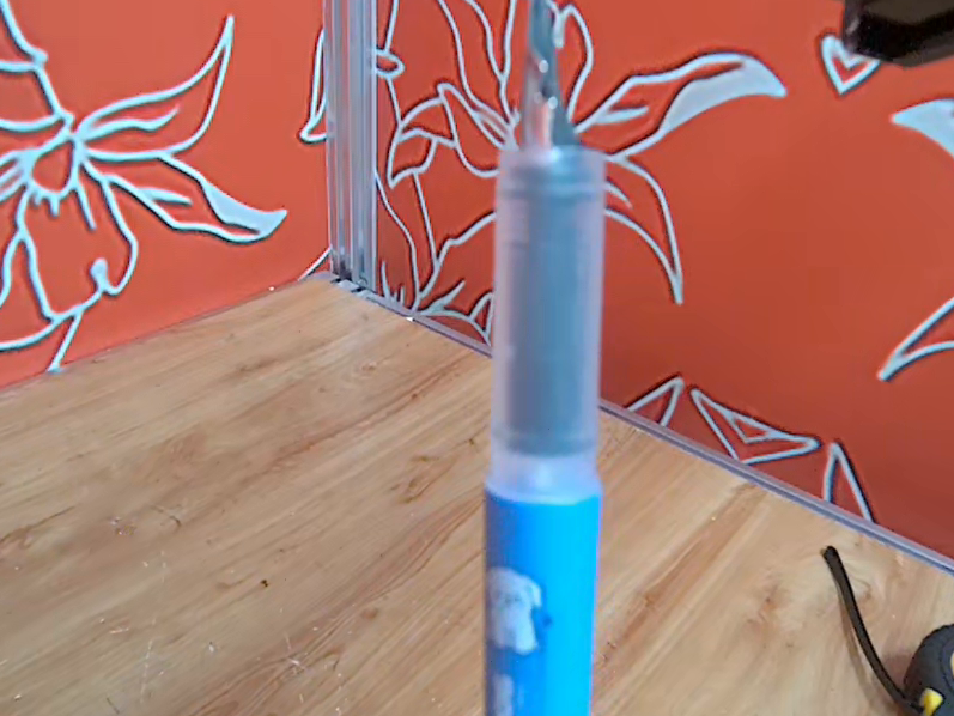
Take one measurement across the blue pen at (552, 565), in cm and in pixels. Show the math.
Real size ≈ 1.1 cm
Endpoints: (487, 565), (596, 566)
Size in pixels = sqrt((596 - 487)^2 + (566 - 565)^2) = 109 px
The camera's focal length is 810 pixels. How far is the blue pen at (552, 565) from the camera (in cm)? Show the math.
Depth = focal length * real size / size in pixels = 810 * 1.1 / 109 = 8.2 cm
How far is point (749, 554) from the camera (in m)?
0.506
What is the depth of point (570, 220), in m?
0.073
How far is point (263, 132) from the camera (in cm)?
71.8
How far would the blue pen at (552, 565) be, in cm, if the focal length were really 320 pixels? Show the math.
Depth = focal length * real size / size in pixels = 320 * 1.1 / 109 = 3.2 cm
